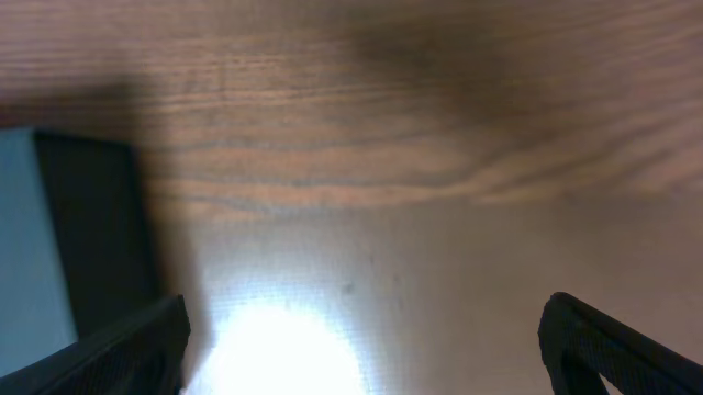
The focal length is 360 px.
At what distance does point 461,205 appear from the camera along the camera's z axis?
253 mm

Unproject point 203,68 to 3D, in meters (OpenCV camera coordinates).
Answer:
(-0.101, -0.089, 0.247)

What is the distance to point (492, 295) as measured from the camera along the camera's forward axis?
256mm

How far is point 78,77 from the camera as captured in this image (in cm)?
24.7

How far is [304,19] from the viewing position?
0.810 feet

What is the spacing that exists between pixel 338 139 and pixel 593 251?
0.659 ft

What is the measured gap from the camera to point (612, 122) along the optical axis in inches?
9.93

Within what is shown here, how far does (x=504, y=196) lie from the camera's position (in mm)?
254

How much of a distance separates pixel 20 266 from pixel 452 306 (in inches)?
9.92

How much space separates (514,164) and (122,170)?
0.876ft

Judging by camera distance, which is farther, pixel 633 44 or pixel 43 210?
pixel 633 44

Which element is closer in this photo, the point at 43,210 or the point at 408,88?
the point at 43,210

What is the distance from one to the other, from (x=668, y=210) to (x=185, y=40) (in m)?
0.365

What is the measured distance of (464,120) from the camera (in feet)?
0.824

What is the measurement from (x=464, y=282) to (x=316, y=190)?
0.124 metres

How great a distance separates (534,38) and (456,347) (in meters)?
0.227

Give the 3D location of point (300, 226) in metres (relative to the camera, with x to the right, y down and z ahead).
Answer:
(-0.034, 0.022, 0.253)

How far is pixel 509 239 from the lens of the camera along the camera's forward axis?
10.03 inches

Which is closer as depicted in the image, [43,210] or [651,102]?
[43,210]

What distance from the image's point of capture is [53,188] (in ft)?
0.565

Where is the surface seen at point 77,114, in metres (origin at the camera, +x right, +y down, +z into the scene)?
(-0.190, -0.057, 0.248)
